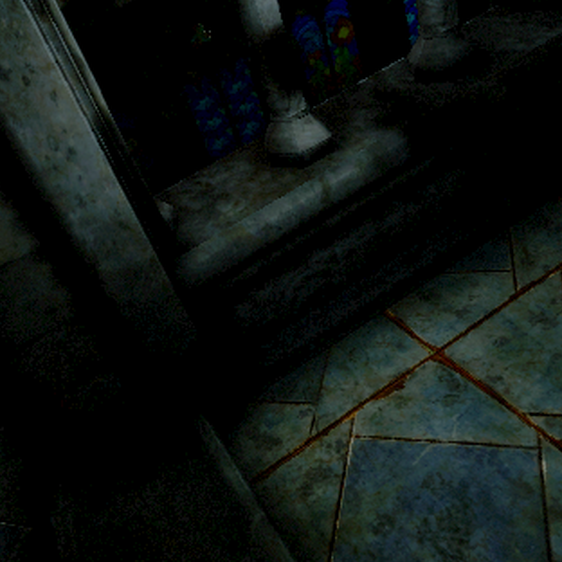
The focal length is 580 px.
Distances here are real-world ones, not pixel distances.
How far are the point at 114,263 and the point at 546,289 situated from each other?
7.32 feet

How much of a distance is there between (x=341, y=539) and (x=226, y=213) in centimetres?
151

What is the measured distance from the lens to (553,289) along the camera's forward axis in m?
3.12

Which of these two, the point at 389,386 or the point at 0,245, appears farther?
the point at 389,386

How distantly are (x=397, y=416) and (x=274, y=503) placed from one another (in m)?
0.70

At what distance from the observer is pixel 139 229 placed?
2.31 metres

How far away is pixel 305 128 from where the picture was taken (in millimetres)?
2817

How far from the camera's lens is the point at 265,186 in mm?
2834

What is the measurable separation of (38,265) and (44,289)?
0.36 feet

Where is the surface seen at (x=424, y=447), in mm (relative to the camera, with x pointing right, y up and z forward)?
(629, -738, 2645)

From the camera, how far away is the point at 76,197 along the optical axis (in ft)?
6.95

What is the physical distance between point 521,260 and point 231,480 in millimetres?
2014

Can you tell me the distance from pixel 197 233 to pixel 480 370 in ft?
4.96

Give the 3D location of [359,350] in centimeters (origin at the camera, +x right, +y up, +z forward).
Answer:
(42, -37, 317)

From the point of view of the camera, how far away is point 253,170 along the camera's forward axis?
3.00 metres

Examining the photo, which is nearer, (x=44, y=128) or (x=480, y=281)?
(x=44, y=128)

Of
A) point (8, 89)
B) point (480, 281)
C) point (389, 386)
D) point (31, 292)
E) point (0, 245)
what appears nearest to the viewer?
point (8, 89)

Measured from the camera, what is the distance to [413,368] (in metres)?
2.99

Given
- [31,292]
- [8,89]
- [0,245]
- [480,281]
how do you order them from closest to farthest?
[8,89], [0,245], [31,292], [480,281]

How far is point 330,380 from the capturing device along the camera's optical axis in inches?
121

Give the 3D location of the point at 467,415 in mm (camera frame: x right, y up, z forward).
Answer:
(838, -606, 2708)

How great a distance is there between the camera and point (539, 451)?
2496 millimetres

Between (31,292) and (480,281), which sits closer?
(31,292)
